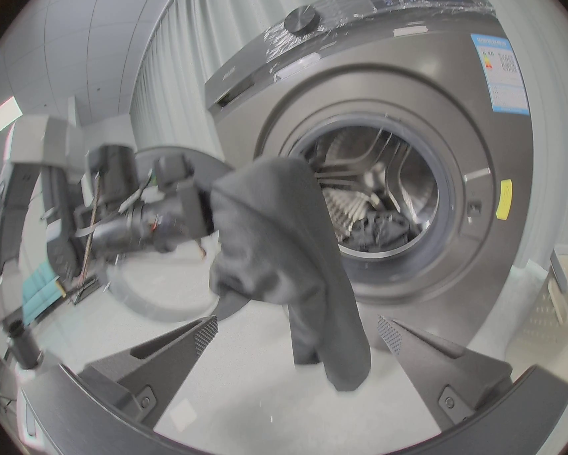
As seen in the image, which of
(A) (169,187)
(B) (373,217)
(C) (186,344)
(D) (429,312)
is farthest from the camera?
(B) (373,217)

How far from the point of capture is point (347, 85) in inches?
7.95

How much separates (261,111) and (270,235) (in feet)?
0.93

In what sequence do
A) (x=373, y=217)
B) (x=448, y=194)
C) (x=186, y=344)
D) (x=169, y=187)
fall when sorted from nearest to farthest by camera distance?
(x=186, y=344) → (x=169, y=187) → (x=448, y=194) → (x=373, y=217)

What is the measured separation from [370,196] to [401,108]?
0.36 meters

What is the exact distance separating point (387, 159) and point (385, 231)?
0.736ft

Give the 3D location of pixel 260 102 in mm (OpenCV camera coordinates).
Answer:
(-47, -239, 286)

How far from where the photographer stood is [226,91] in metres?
0.31

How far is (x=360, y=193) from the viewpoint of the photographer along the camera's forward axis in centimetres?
53.3

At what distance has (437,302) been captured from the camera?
0.25 meters

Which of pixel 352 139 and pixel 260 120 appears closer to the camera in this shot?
pixel 260 120

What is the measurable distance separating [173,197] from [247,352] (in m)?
0.64

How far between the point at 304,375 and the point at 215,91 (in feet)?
2.66

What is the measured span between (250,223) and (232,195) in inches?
1.05

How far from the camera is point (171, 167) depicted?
0.499 feet

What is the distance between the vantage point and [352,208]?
57.0 cm

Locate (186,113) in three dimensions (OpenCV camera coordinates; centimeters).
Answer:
(-90.1, -103.4, 128.7)

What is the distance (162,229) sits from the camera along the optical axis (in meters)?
0.14

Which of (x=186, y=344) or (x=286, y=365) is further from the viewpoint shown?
(x=286, y=365)

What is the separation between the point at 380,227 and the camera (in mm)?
393

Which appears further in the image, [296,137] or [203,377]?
[203,377]

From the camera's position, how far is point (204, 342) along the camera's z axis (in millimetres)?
80

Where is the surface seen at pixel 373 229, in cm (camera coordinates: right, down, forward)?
(22.6, 0.5, 40.3)
